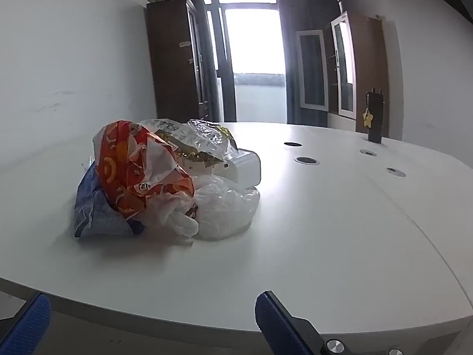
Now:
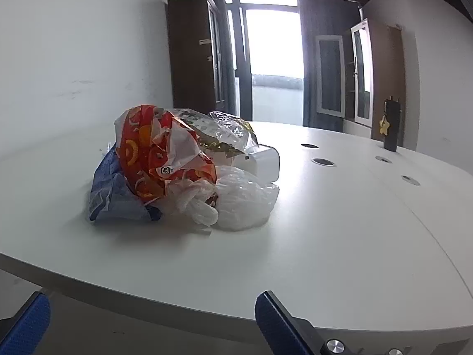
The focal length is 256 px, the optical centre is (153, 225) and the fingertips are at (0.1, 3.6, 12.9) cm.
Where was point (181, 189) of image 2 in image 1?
[161, 202]
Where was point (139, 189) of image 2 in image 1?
[120, 204]
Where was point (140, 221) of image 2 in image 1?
[122, 236]
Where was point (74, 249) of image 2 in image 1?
[60, 267]
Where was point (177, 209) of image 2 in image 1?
[158, 222]
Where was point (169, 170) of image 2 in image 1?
[147, 187]
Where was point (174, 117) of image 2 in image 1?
[149, 132]
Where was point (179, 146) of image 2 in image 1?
[155, 162]
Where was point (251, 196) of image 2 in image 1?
[230, 205]
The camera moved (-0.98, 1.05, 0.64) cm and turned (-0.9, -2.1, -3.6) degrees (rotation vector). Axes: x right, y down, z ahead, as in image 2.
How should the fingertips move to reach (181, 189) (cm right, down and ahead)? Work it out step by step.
In image 1: (161, 202)
Lens distortion: small
Corrected for the turn = (161, 202) rotated by (0.9, 2.1, 3.6) degrees = (172, 199)
Shift in y = 199 - 189 = 10 px
Pixels from centre = 199 - 225 = -26 px
Depth = (focal length × move down - pixels from centre × move ahead) / shift = (256 × 1.05 - (-26) × 0.64) / 10 = (268.8 - (-16.64)) / 10 = 285.44 / 10 = 28.5 cm
Right of the camera = (x - centre x) × depth / focal length = (181 - 153) × 28.5 / 256 = 3.1 cm
Down from the camera = (y - centre y) × depth / focal length = (189 - 225) × 28.5 / 256 = -4.0 cm
From the fingertips = (right, down, depth) - fingertips = (3.1, -4.0, 28.5) - (0.1, 3.6, 12.9) = (3.0, -7.6, 15.6) cm
Between the fingers? no
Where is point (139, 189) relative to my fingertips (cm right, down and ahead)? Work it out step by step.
In image 1: (120, 204)
Lens distortion: small
Corrected for the turn = (120, 204) rotated by (0.9, 2.1, 3.6) degrees = (131, 198)
Shift in y = 198 - 189 = 9 px, too small to triangulate
Depth by eye ≈ 27.4 cm
Right of the camera = (x - centre x) × depth / focal length = (139 - 153) × 27.4 / 256 = -1.5 cm
Down from the camera = (y - centre y) × depth / focal length = (189 - 225) × 27.4 / 256 = -3.9 cm
From the fingertips = (right, down, depth) - fingertips = (-1.5, -3.9, 27.4) - (0.1, 3.6, 12.9) = (-1.6, -7.5, 14.5) cm
Between the fingers? no
